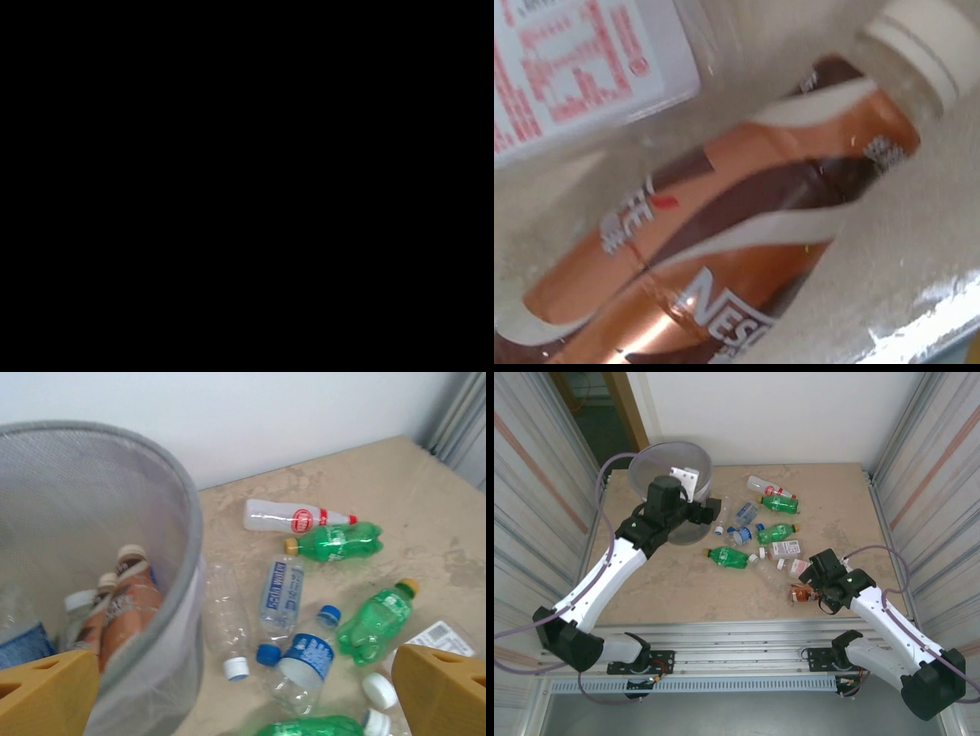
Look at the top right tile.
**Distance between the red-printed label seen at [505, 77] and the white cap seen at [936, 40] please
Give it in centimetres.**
11.9 centimetres

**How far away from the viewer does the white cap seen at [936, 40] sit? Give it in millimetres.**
138 millimetres

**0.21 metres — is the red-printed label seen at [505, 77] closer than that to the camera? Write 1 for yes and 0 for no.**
1

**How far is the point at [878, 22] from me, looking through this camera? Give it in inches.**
5.7 inches

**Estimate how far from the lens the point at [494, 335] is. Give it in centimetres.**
15.2 centimetres

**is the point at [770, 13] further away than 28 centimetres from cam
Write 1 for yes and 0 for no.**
0

